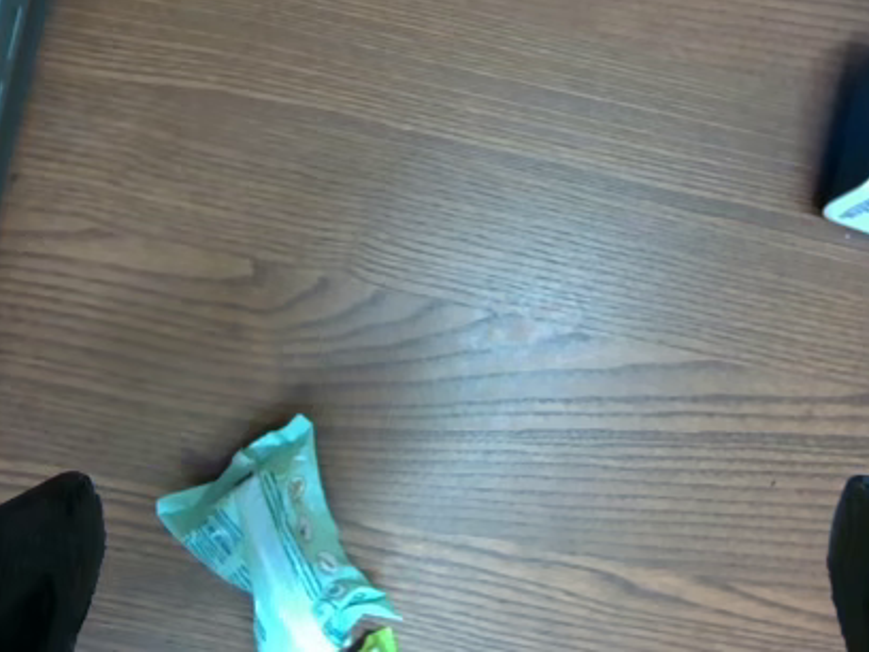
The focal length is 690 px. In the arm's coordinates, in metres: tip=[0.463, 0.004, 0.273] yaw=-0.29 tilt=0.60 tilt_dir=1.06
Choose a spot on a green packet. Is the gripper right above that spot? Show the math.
Green packet: at (252, 523)
Going straight down, the gripper lands at: (376, 399)
Error right in the picture ≈ -0.057 m
Error up in the picture ≈ -0.054 m
Picture right, in the arm's axes = (cos(yaw), sin(yaw)) = (cos(-0.29), sin(-0.29)) = (0.958, -0.286)
Picture up, in the arm's axes = (-sin(yaw), cos(yaw)) = (0.286, 0.958)
Move = error right × picture right + error up × picture up = -0.057 × (0.958, -0.286) + (-0.054) × (0.286, 0.958) = (-0.070, -0.035) m
Goal = tip + move = (0.463, 0.004) + (-0.070, -0.035) = (0.393, -0.031) m
Distance to move = √((-0.070)² + (-0.035)²) = 0.078 m
Lined up (within 0.02 m)? 0.078 ≥ 0.02, so no
